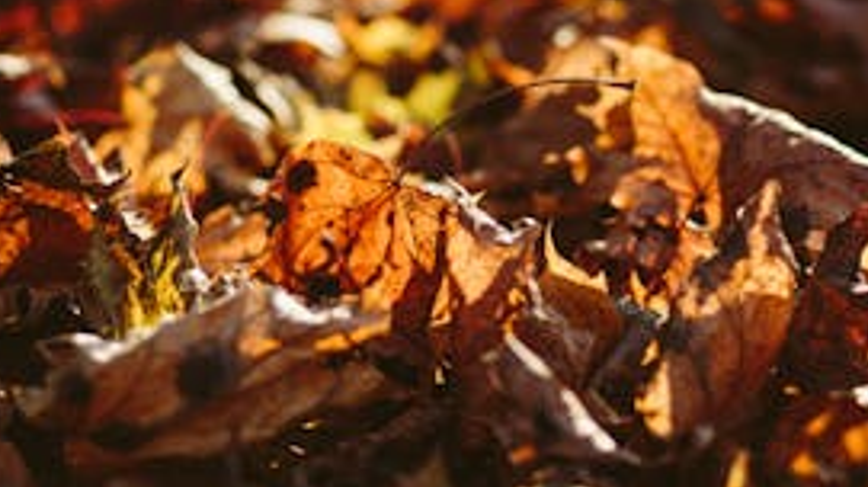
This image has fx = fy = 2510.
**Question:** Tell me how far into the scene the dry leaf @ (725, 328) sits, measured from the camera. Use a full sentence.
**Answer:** The dry leaf @ (725, 328) is at a depth of 637mm.

